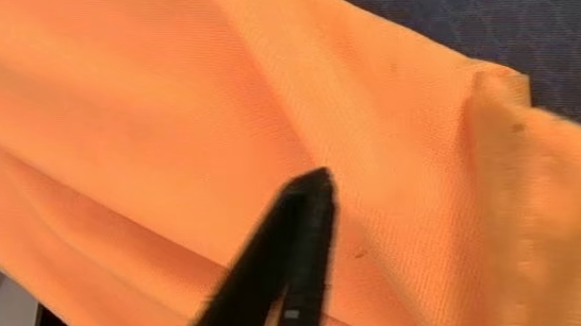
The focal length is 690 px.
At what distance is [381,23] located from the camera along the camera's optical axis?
5.62 inches

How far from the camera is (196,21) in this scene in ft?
0.52

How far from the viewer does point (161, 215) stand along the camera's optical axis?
0.17 meters

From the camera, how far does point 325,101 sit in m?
0.14

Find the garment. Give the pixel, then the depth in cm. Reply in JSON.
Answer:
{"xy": [159, 101], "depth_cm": 16.9}

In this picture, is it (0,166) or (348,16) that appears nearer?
(348,16)

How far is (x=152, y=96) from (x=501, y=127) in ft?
0.28

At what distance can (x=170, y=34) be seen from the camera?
16.5 cm

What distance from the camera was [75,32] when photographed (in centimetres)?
17.9

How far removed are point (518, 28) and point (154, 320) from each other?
125mm

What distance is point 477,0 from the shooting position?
14.9 centimetres

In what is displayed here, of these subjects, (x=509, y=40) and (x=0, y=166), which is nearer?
(x=509, y=40)

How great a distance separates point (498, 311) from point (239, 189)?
0.07 meters

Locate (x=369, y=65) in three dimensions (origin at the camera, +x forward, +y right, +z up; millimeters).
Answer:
(139, 17, 20)

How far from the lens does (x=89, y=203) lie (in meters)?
0.20

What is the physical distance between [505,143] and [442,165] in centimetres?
1.5

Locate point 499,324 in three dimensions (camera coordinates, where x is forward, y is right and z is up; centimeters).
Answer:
(11.6, 3.7, -2.9)
